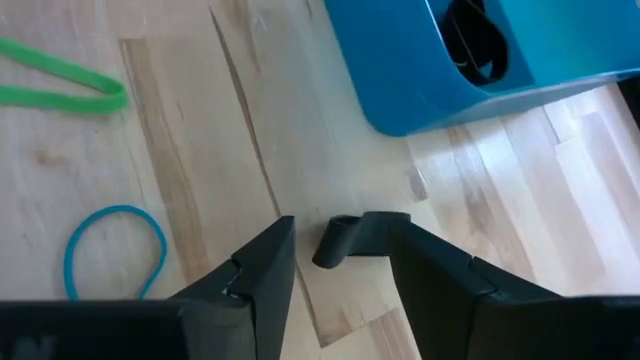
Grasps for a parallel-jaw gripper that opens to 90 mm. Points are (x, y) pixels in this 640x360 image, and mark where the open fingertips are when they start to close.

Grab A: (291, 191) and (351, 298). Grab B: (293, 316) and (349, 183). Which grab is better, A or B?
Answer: A

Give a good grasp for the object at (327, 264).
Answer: [[285, 243], [355, 251]]

